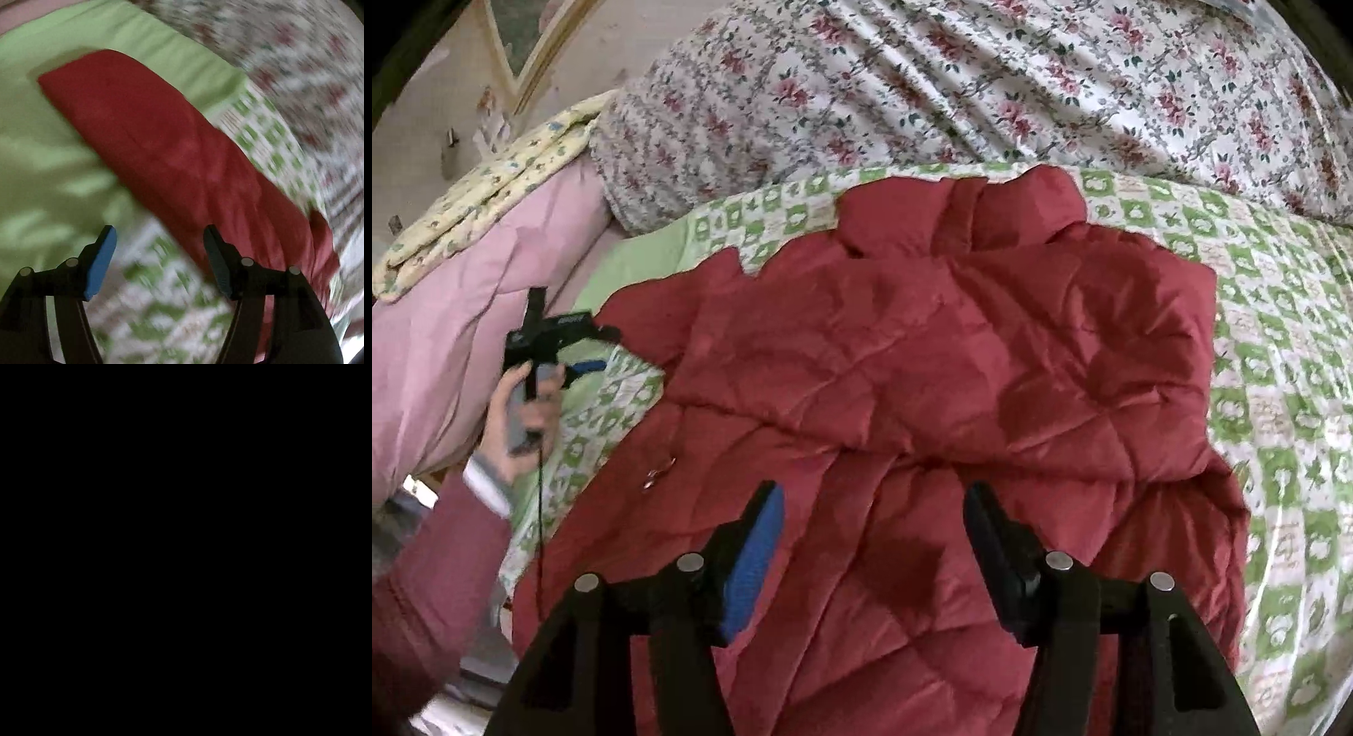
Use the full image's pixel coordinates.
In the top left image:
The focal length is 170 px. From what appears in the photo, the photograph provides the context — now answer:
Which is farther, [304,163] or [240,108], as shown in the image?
[304,163]

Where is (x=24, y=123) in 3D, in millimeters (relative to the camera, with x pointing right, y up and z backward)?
(-129, 51, -93)

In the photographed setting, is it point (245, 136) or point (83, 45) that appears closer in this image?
point (83, 45)

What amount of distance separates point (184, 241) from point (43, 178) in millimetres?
121

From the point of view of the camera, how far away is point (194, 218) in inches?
5.26

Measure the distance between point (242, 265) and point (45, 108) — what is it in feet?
0.62

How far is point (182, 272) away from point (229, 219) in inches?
2.43

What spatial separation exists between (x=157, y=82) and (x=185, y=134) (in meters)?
0.07

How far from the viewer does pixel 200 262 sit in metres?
0.14

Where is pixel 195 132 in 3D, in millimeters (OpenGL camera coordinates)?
(14, 48, -164)

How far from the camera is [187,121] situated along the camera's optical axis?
16.4cm

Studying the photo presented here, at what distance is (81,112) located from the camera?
0.12m

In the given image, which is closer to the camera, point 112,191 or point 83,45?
point 112,191

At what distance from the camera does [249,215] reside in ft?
0.56

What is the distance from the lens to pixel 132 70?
0.511 ft

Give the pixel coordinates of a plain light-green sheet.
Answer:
(0, 157)

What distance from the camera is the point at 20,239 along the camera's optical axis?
0.241 feet

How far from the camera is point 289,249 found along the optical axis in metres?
0.18
